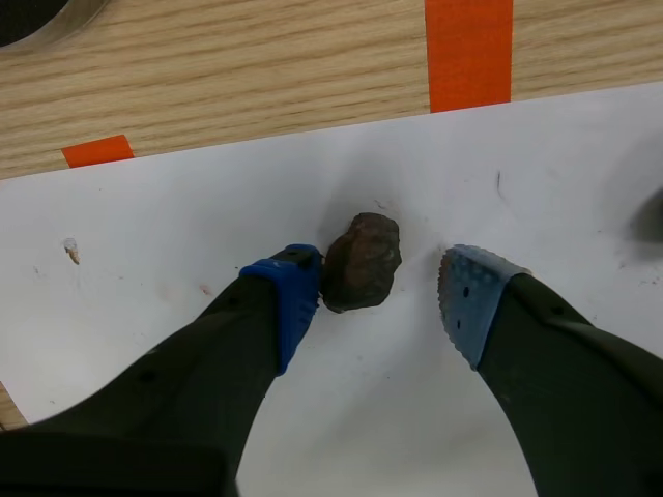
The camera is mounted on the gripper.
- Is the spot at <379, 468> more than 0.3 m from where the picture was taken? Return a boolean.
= false
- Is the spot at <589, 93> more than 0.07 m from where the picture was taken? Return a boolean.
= true
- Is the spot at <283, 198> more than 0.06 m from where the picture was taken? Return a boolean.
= true
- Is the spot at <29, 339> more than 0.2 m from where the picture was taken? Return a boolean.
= false
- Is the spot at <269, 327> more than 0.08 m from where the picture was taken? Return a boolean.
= true
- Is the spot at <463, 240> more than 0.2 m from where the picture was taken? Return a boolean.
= false
